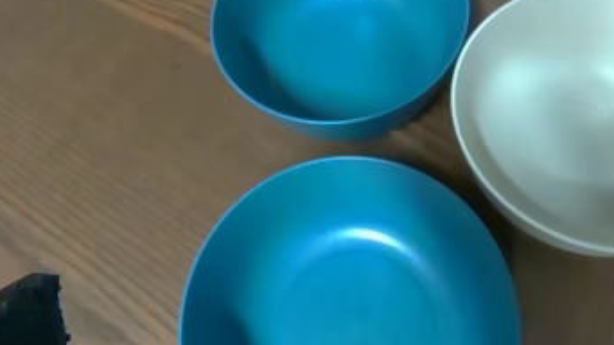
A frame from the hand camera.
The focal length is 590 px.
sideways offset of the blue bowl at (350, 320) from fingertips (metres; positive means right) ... 0.013
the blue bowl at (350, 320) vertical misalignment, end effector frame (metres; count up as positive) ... -0.194
